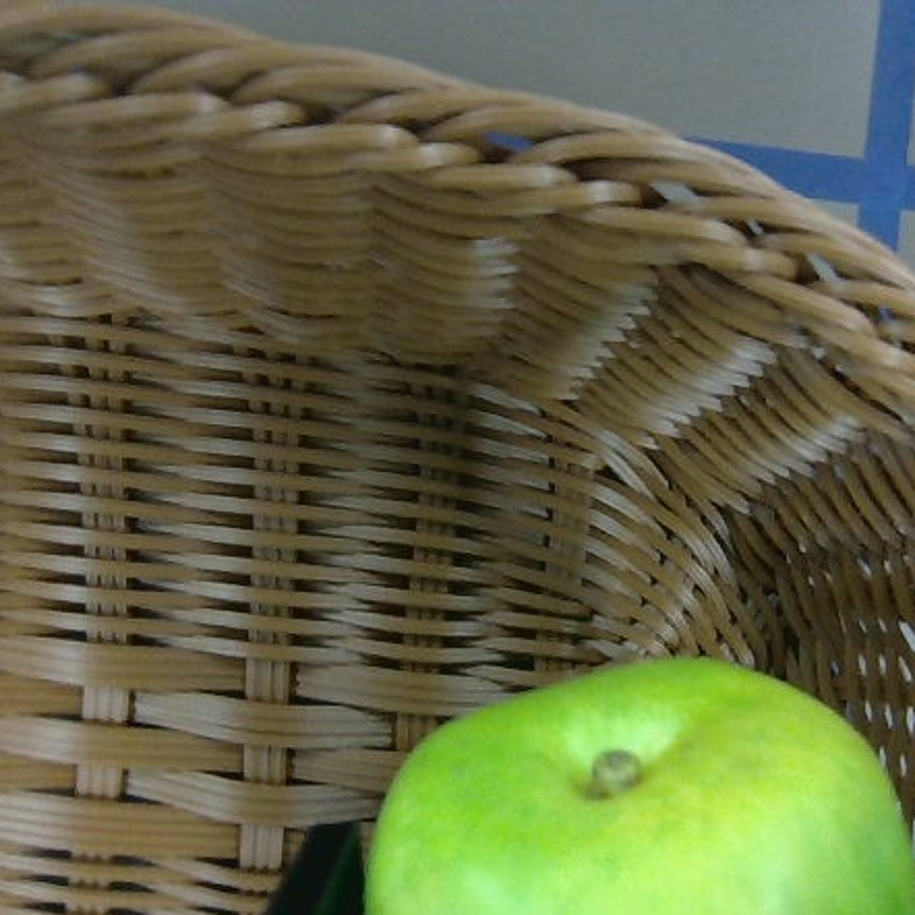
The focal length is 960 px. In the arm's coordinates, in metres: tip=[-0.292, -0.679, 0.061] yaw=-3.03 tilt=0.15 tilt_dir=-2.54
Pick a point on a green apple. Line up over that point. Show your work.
Green apple: pixel (663, 827)
Going straight down, the gripper lands at: (640, 843)
Offset right in the image: about -0.003 m
Offset up in the image: about 0.015 m
Image right, in the arm's axes = (cos(yaw), sin(yaw)) = (cos(-3.03), sin(-3.03)) = (-0.994, -0.111)
Image up, in the arm's axes = (-sin(yaw), cos(yaw)) = (0.111, -0.994)
Move = offset right * image right + offset up * image up = -0.003 * (-0.994, -0.111) + 0.015 * (0.111, -0.994) = (0.005, -0.015) m
Target = tip + move = (-0.292, -0.679) + (0.005, -0.015) = (-0.287, -0.694) m
Length of the move = sqrt(0.005^2 + (-0.015)^2) = 0.016 m
Lined up already (within 0.02 m)? 0.016 < 0.02, so yes
